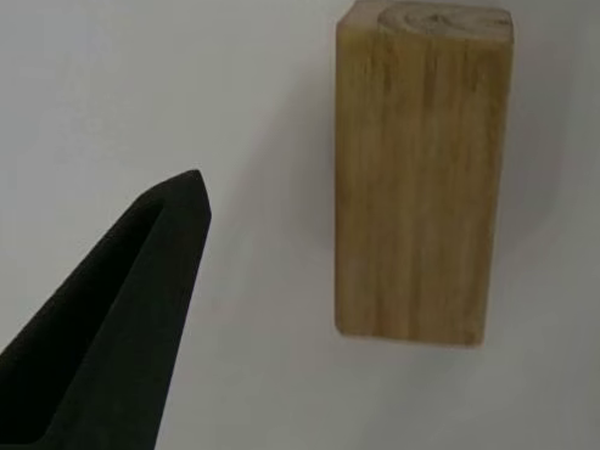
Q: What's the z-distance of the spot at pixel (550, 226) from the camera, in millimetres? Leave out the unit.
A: 166
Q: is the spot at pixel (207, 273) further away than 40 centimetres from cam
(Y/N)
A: N
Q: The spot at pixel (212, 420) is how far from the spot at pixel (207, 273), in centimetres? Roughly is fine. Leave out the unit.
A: 4
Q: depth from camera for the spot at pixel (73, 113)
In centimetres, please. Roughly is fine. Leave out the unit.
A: 18
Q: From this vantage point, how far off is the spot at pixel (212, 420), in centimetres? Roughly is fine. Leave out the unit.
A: 21
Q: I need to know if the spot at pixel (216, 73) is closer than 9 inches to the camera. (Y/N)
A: Y
